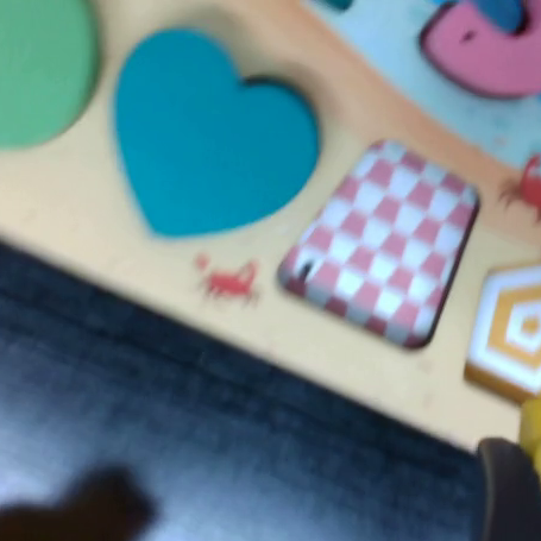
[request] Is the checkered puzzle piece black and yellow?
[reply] No, it is pink and white.
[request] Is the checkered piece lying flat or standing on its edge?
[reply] Lying flat
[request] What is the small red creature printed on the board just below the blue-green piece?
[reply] A crab
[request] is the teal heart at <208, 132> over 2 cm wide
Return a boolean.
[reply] True
